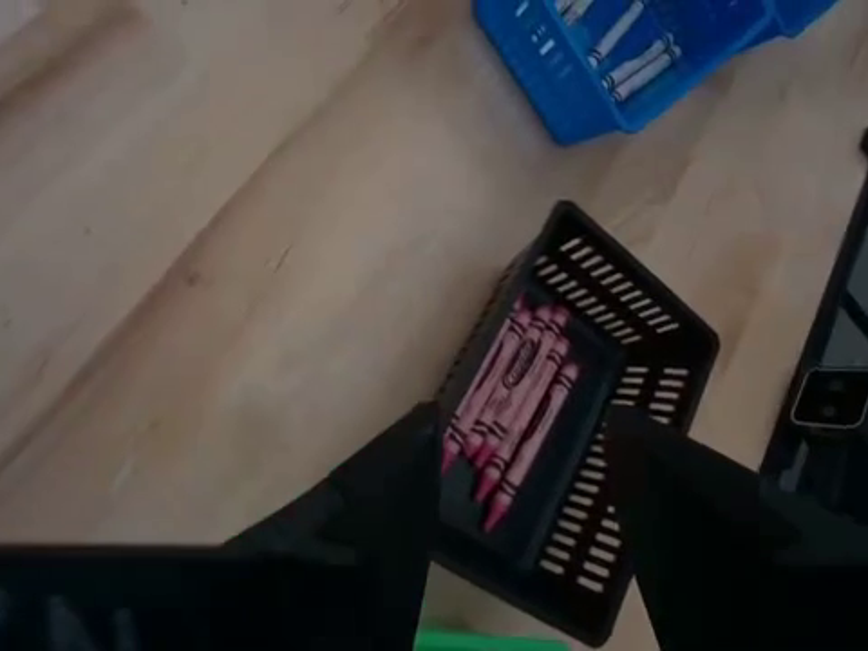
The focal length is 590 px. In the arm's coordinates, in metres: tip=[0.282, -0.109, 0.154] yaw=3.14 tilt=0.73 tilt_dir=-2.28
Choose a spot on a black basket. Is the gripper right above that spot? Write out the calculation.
Black basket: at (617, 362)
Spot straight below the gripper: (307, 435)
Gap right in the picture ≈ 0.161 m
Gap up in the picture ≈ 0.039 m
Picture right, in the arm's axes = (cos(yaw), sin(yaw)) = (cos(3.14), sin(3.14)) = (-1.000, 0.002)
Picture up, in the arm's axes = (-sin(yaw), cos(yaw)) = (-0.002, -1.000)
Move = gap right × picture right + gap up × picture up = 0.161 × (-1.000, 0.002) + 0.039 × (-0.002, -1.000) = (-0.161, -0.039) m
Target = tip + move = (0.282, -0.109) + (-0.161, -0.039) = (0.121, -0.148) m
Distance to move = √((-0.161)² + (-0.039)²) = 0.166 m
Lined up (within 0.02 m)? 0.166 ≥ 0.02, so no
